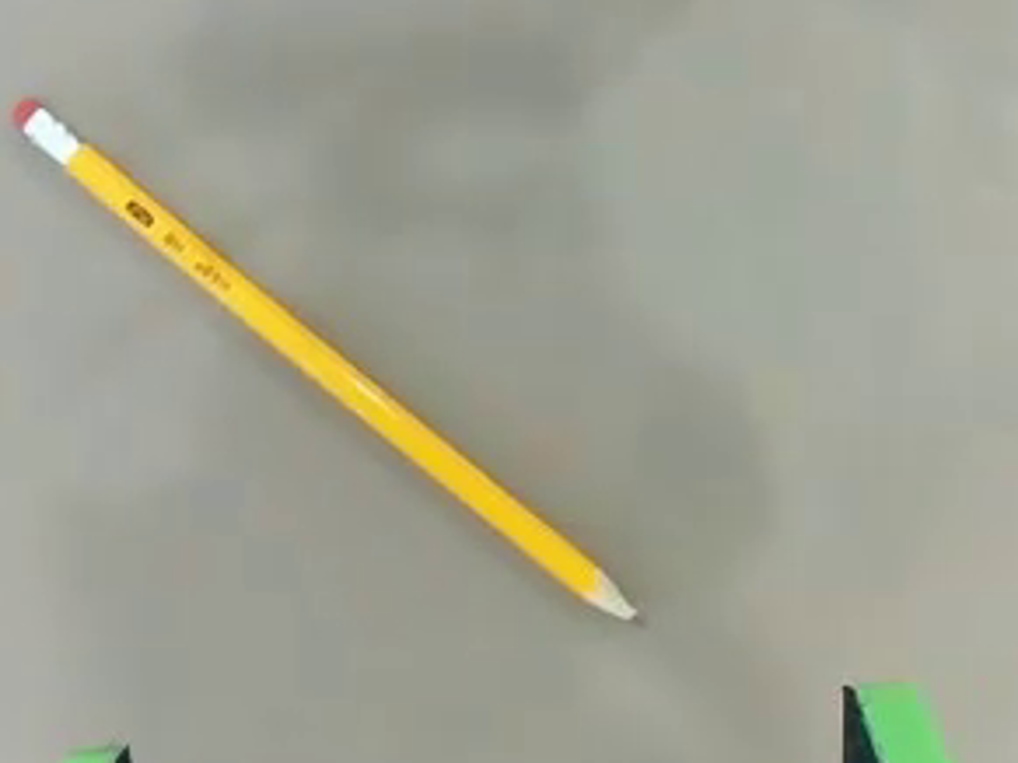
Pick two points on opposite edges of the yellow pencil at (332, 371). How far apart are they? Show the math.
Actual size ≈ 18.5 cm
Opposite edges: (19, 111), (630, 618)
Size in the image = √((630 − 19)² + (618 − 111)²) = 794 px
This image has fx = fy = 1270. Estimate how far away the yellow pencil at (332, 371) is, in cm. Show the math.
Distance from the camera = focal length × actual size / size in the image = 1270 × 18.5 / 794 = 29.6 cm
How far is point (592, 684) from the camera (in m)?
0.298
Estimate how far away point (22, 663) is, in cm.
29.3
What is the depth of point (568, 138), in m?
0.284
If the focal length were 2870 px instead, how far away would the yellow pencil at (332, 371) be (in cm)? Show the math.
Distance from the camera = focal length × actual size / size in the image = 2870 × 18.5 / 794 = 66.9 cm
